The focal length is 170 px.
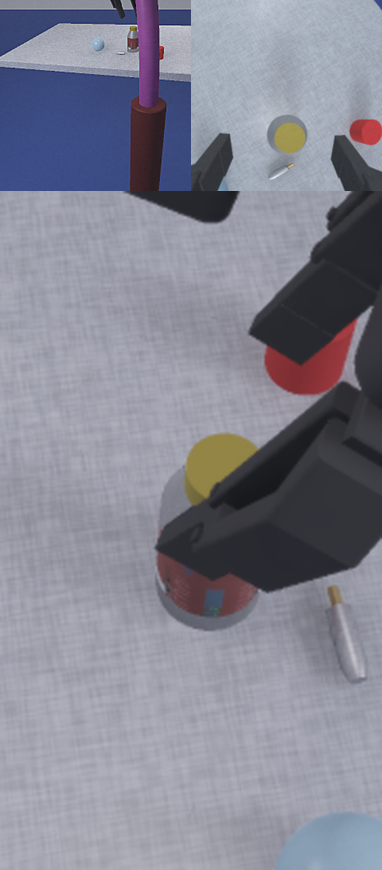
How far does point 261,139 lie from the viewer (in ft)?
0.837

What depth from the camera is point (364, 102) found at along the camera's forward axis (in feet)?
0.904

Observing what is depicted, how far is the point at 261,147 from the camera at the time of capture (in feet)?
0.831

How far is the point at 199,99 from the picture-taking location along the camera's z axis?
0.255m

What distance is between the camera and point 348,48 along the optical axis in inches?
11.30

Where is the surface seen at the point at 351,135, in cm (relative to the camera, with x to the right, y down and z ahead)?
(10.7, 6.5, 26.1)

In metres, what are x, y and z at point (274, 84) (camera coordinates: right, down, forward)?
(-0.019, -0.017, 0.268)

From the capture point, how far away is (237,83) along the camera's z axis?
264mm

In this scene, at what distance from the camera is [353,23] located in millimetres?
296

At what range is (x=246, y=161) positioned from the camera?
248mm

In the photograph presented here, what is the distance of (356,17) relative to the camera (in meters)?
0.299
